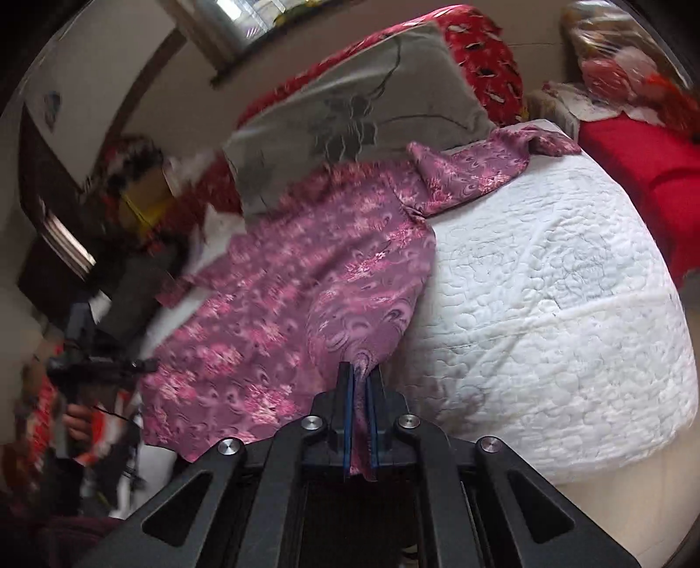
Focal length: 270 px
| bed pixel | (546,297) |
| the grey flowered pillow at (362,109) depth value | 0.448 m |
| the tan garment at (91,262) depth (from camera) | not in this picture |
